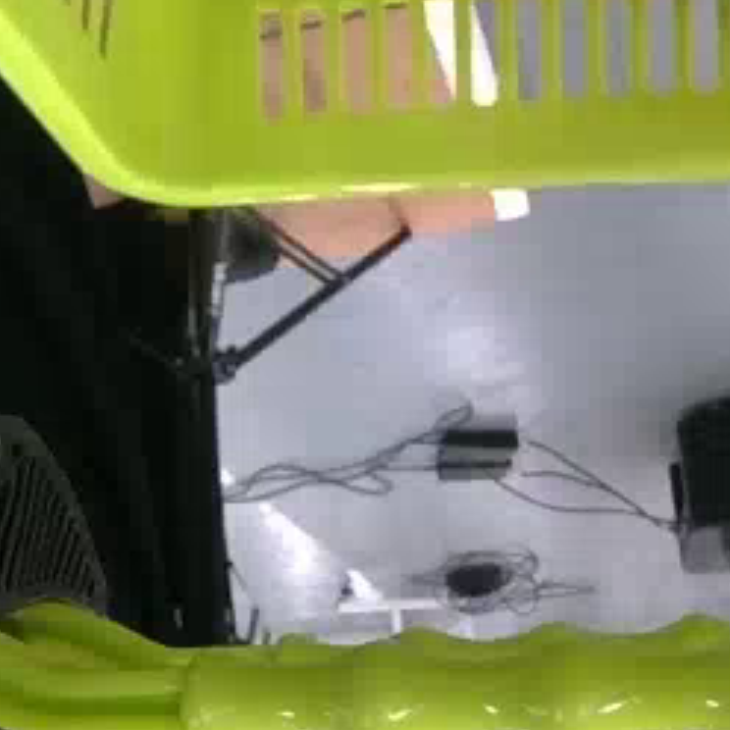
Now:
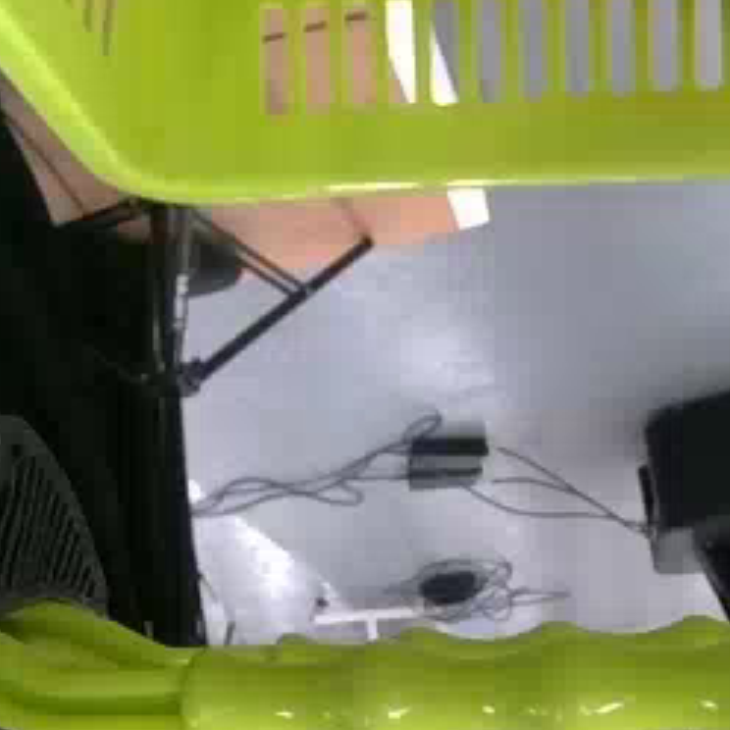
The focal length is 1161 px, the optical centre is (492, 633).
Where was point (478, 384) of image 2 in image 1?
[511, 376]
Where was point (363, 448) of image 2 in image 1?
[394, 438]
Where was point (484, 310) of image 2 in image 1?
[519, 303]
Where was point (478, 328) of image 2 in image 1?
[513, 320]
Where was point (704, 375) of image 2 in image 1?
out of view
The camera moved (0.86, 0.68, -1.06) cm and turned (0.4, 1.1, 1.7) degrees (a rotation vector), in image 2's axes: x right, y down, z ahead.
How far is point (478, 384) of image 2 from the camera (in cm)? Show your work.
Same point in image 1: (511, 376)
Lens distortion: small
With the camera's turn undone = (511, 376) rotated by (-0.4, -1.1, -1.7) degrees = (481, 384)
Disparity in x = 481 - 478 = 3 px, too small to triangulate
Depth ≈ 258.6 cm
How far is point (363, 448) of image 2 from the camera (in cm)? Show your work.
Same point in image 1: (394, 438)
Lens distortion: small
With the camera's turn undone = (394, 438) rotated by (-0.4, -1.1, -1.7) degrees = (366, 449)
Disparity in x = 366 - 363 = 3 px, too small to triangulate
Depth ≈ 287.6 cm
